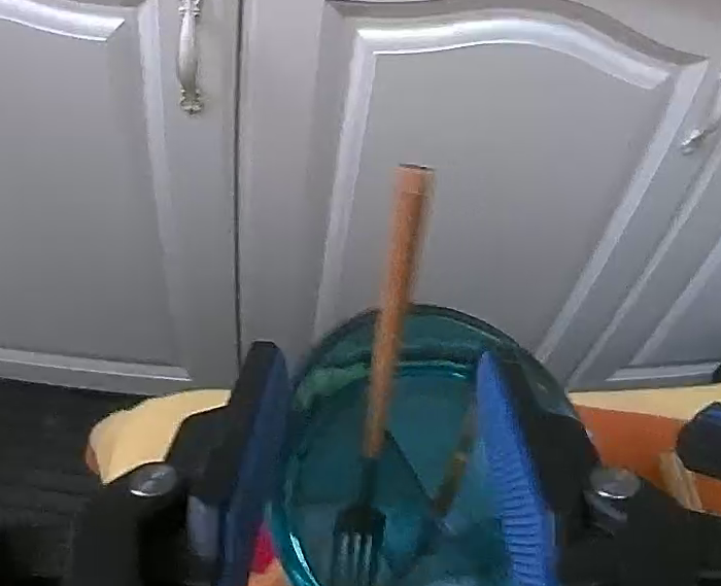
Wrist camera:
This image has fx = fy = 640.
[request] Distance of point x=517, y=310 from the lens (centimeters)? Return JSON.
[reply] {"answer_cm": 71.7}
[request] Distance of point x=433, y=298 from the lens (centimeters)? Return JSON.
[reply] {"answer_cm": 68.8}
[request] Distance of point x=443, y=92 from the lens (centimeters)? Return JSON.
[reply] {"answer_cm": 47.8}
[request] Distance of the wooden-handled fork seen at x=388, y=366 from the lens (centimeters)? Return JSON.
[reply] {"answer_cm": 21.9}
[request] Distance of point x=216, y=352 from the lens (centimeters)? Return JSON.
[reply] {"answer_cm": 75.5}
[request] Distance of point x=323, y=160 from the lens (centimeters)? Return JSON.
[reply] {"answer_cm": 52.6}
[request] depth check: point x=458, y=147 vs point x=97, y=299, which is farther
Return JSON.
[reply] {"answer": "point x=97, y=299"}
